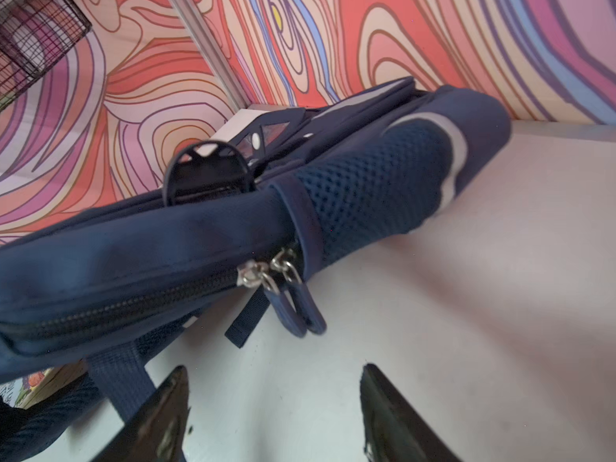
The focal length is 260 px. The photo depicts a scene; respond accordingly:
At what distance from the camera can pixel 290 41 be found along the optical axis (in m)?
0.425

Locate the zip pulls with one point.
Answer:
(287,311)

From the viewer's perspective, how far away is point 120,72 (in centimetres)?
51.4

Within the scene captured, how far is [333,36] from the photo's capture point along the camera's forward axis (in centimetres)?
36.2

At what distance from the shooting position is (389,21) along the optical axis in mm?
300

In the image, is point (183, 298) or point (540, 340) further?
point (540, 340)

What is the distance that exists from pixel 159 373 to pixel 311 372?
0.163m

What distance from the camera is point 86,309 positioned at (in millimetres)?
71

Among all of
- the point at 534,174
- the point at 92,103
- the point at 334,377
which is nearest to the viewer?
the point at 334,377

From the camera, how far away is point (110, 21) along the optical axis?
1.571 ft

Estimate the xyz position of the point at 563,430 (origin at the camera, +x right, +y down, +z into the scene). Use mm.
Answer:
(114, 84, 136)

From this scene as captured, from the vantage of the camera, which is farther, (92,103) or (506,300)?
(92,103)

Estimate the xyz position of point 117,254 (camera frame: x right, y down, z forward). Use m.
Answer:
(-0.058, 0.007, 0.073)

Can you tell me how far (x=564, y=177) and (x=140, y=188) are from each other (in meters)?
0.725

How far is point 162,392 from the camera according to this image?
0.071 meters

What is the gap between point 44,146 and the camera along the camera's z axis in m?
0.478

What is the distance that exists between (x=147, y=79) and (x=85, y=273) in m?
0.654

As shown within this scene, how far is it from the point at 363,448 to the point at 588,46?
302 mm
